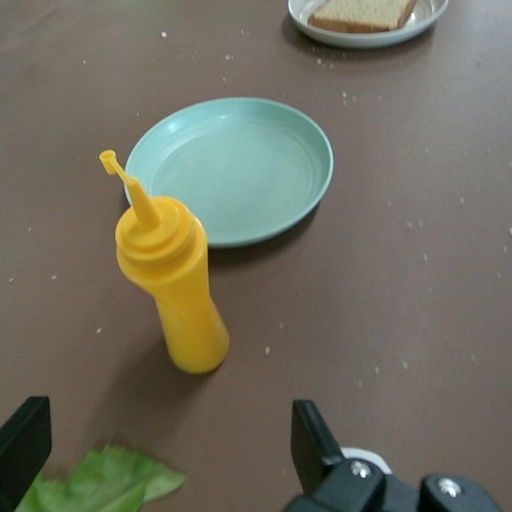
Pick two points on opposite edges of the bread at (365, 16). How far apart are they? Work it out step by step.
Real size ≈ 11.8 cm
Opposite edges: (312, 16), (409, 16)
Size in the image = 409 - 312 = 97 px
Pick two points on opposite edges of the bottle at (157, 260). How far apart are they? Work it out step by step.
Real size ≈ 4.3 cm
Opposite edges: (120, 269), (207, 250)
Size in the image = sqrt((207 - 120)^2 + (269 - 250)^2) = 89 px
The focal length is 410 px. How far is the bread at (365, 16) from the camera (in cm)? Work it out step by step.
Depth = focal length * real size / size in the image = 410 * 11.8 / 97 = 49.9 cm
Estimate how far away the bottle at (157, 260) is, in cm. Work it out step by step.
Depth = focal length * real size / size in the image = 410 * 4.3 / 89 = 19.8 cm
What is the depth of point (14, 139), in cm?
50.8
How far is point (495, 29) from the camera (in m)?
0.503
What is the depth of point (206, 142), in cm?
44.2
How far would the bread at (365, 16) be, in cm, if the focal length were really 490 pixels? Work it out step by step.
Depth = focal length * real size / size in the image = 490 * 11.8 / 97 = 59.6 cm
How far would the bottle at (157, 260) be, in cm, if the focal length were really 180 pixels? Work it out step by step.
Depth = focal length * real size / size in the image = 180 * 4.3 / 89 = 8.7 cm
